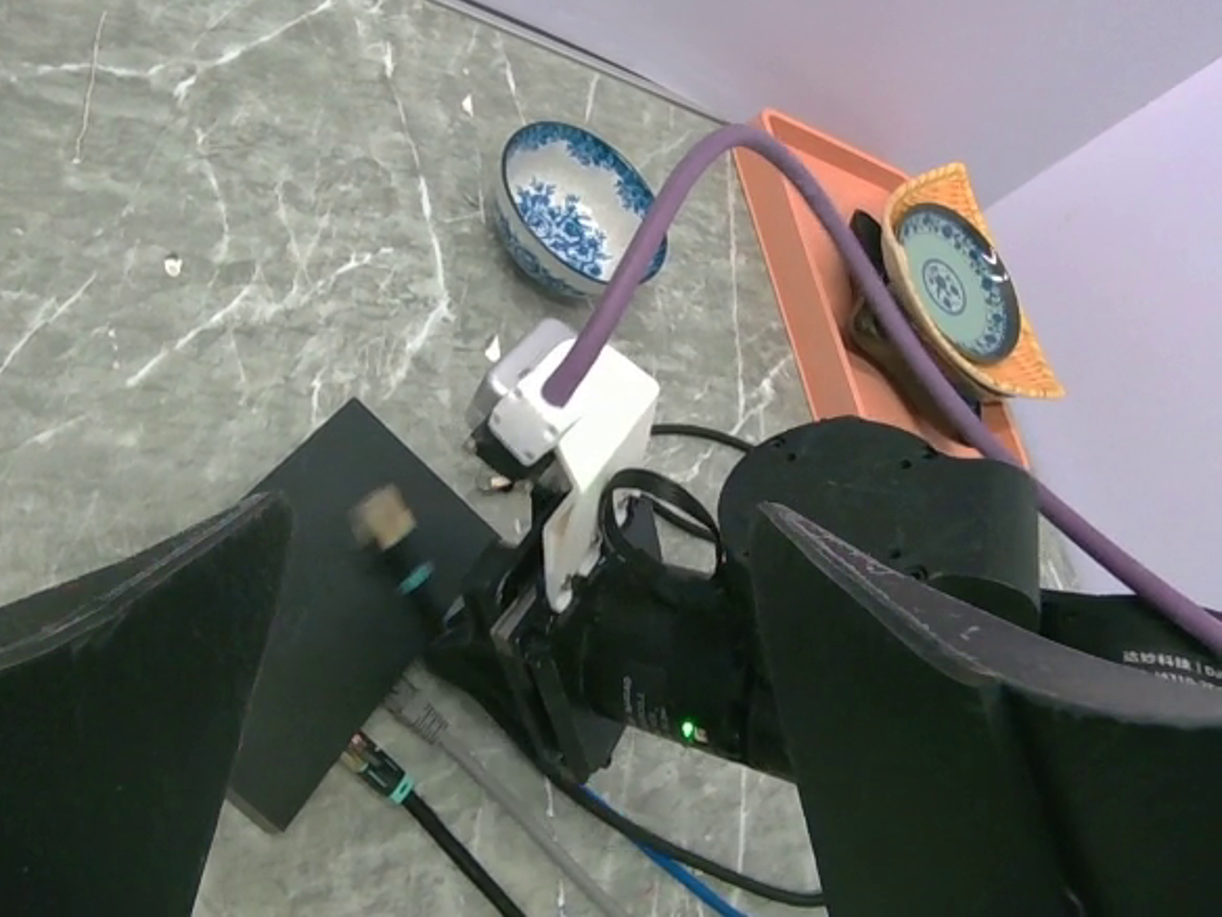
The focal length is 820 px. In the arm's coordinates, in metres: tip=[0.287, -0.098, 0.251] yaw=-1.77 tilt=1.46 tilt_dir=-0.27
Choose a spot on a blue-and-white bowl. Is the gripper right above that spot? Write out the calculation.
Blue-and-white bowl: pixel (574, 199)
Where the gripper would land: (213, 732)
Gap right in the image: about 0.147 m
Gap up in the image: about 0.349 m
Image right, in the arm's axes = (cos(yaw), sin(yaw)) = (cos(-1.77), sin(-1.77)) = (-0.198, -0.980)
Image up, in the arm's axes = (-sin(yaw), cos(yaw)) = (0.980, -0.198)
Move = gap right * image right + gap up * image up = 0.147 * (-0.198, -0.980) + 0.349 * (0.980, -0.198) = (0.313, -0.213) m
Goal = tip + move = (0.287, -0.098) + (0.313, -0.213) = (0.600, -0.311) m
Distance to move = sqrt(0.313^2 + (-0.213)^2) = 0.379 m
Lined up (within 0.02 m)? 0.379 >= 0.02, so no
